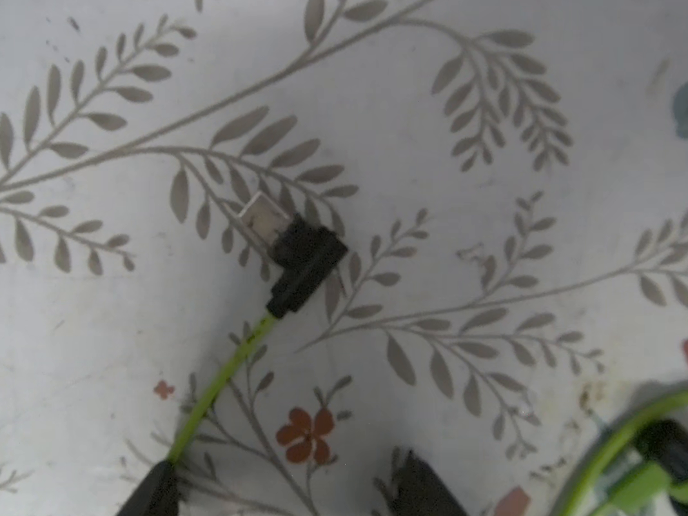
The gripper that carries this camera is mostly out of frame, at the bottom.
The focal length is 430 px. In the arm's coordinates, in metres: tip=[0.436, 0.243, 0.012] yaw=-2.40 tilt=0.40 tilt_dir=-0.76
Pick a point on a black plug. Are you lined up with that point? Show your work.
Black plug: at (307, 249)
Going straight down, the gripper lands at: (297, 485)
Error right in the image ≈ 0.002 m
Error up in the image ≈ 0.050 m
Image right, in the arm's axes = (cos(yaw), sin(yaw)) = (cos(-2.40), sin(-2.40)) = (-0.737, -0.675)
Image up, in the arm's axes = (-sin(yaw), cos(yaw)) = (0.675, -0.737)
Move = error right × image right + error up × image up = 0.002 × (-0.737, -0.675) + 0.050 × (0.675, -0.737) = (0.032, -0.038) m
Target = tip + move = (0.436, 0.243) + (0.032, -0.038) = (0.468, 0.205) m
Length of the move = √(0.032² + (-0.038)²) = 0.050 m
Lined up (within 0.02 m)? 0.050 ≥ 0.02, so no
